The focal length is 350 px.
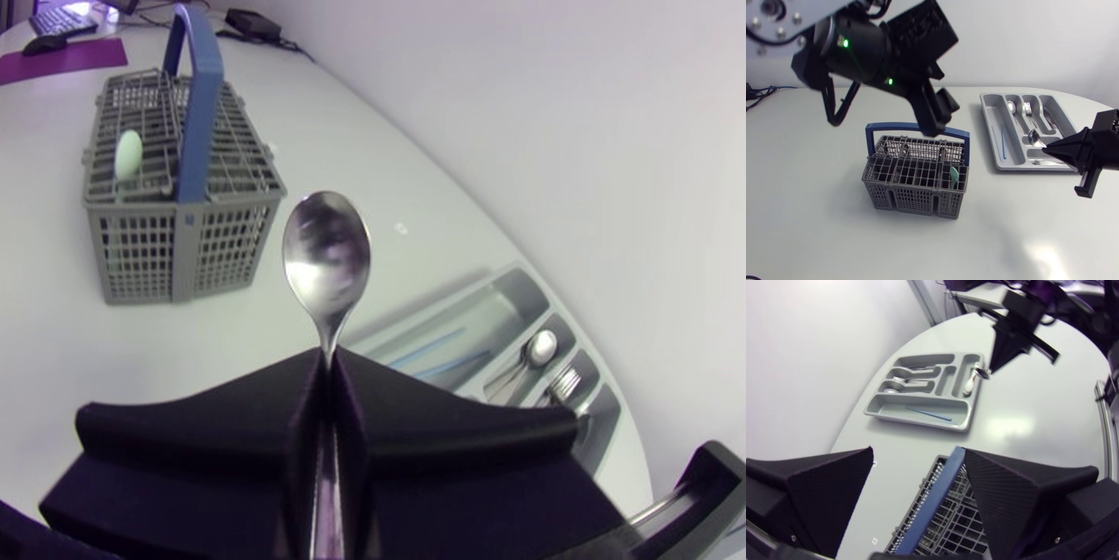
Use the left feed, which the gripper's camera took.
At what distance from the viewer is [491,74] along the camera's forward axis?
58.7cm

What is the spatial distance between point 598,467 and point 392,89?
2.762 feet

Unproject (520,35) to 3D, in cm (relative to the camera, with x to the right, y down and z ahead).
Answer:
(29.6, -45.5, 51.2)

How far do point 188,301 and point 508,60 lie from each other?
2.205ft

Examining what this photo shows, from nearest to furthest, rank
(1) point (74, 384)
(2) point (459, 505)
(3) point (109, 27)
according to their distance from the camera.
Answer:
(2) point (459, 505) < (1) point (74, 384) < (3) point (109, 27)

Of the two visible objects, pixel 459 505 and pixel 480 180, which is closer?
pixel 459 505

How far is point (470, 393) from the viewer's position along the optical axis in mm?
305

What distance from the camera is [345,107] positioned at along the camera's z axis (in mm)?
737

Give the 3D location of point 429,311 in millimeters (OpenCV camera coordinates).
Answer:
(56, 32, 347)

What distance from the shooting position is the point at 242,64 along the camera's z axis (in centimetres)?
69.8

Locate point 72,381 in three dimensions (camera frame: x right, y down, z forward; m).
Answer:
(-0.225, 0.083, 0.189)

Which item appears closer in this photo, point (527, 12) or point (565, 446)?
point (565, 446)

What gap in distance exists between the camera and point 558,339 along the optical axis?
17.82 inches

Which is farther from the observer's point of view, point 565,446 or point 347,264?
point 347,264

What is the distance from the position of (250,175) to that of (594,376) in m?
0.49

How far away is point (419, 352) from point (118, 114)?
375 millimetres

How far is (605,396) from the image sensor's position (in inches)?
16.05

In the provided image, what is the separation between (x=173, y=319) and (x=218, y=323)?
0.134 ft

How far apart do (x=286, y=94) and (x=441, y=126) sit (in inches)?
13.35

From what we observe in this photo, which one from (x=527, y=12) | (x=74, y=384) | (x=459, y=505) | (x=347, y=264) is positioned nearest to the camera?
(x=459, y=505)

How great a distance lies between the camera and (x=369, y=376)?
7.3cm

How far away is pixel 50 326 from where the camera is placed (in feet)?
0.66

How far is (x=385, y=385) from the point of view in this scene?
0.07 meters
